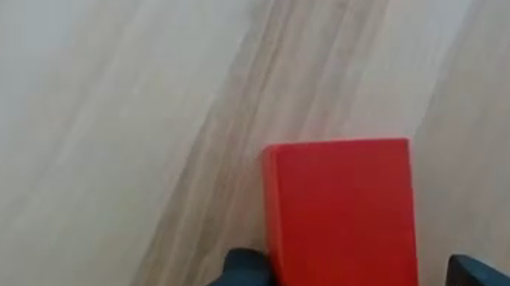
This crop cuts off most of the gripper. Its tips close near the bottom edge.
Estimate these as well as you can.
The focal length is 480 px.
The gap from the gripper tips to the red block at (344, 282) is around 2.3 cm.
